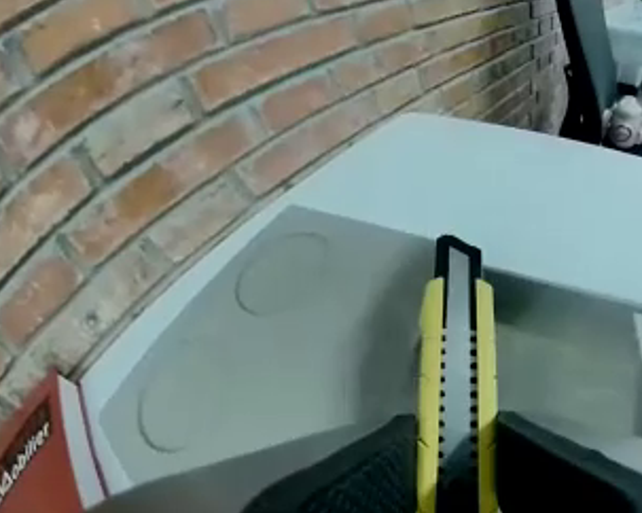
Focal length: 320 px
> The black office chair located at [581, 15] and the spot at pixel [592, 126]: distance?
Estimated: 26.2cm.
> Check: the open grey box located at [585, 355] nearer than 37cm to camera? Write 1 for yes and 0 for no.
1
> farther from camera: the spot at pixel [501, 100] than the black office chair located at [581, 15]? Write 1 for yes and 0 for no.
1
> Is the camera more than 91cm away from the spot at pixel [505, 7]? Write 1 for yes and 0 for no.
0
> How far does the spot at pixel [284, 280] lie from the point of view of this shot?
Around 23.8cm.
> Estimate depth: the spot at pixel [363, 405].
Somewhere near 15.0cm.
